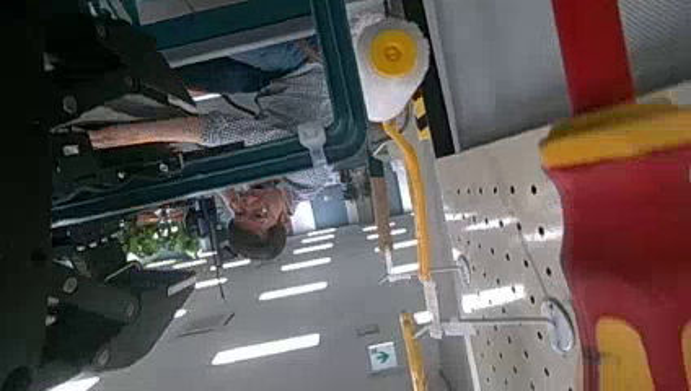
[request] which is nearer, the surface at [406, 321] or the surface at [494, 207]
Tell me briefly.
[reply] The surface at [494, 207], I think.
[request] Estimate how far from the lens the surface at [375, 328] is. A rough figure will do. Tell me briefly.
[reply] Looks like 317 centimeters.
[request] What's the 3D distance the surface at [585, 87] to the surface at [318, 163]? A rough figure will do. Tell me briefly.
[reply] Looks like 8 centimeters.
[request] hey which is further back, the surface at [318, 163] or the surface at [286, 105]
Tell me briefly.
[reply] The surface at [286, 105] is further away.
[request] how far between the surface at [286, 105] and the surface at [494, 207]
A rough figure will do. Tell me briefly.
[reply] Somewhere around 102 centimeters.
[request] What is the distance between the camera and the surface at [378, 311]? A rough figure will do. Tell me briefly.
[reply] 332 centimeters.
[request] Depth estimate for the surface at [585, 87], please. A rough figure will do. Tell me briefly.
[reply] Looks like 6 centimeters.
